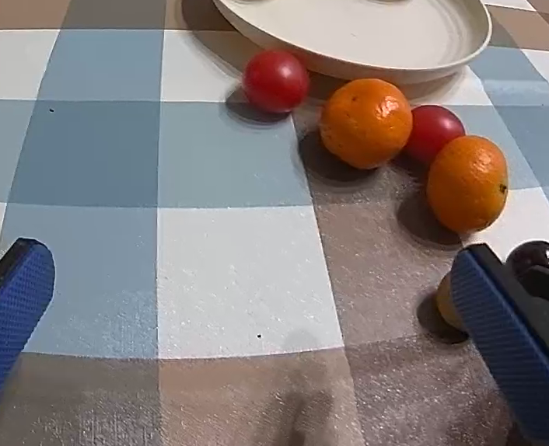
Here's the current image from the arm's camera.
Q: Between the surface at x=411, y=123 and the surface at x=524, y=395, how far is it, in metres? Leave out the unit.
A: 0.149
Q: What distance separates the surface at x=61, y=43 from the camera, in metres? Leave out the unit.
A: 0.242
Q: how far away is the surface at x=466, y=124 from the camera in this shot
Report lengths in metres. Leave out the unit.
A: 0.254
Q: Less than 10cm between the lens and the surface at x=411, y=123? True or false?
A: False
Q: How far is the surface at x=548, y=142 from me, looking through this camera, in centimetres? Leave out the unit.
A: 25.7
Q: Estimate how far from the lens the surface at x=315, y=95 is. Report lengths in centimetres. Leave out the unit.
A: 24.8
